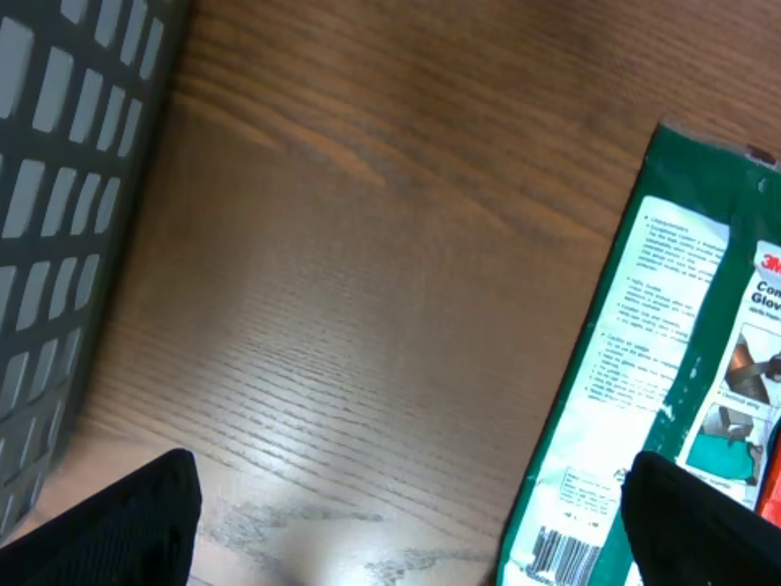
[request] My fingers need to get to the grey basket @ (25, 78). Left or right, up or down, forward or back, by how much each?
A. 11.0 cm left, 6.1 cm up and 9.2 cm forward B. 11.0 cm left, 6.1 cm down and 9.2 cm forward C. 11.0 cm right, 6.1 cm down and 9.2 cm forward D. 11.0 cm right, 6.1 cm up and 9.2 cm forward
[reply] A
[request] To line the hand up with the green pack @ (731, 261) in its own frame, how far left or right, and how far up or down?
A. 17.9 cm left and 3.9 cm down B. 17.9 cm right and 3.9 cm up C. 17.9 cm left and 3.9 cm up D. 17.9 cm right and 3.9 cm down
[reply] D
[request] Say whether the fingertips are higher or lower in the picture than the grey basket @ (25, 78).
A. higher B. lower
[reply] B
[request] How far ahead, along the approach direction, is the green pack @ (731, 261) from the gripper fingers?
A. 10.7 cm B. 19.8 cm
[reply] B
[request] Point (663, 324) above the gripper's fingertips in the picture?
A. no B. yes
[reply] B
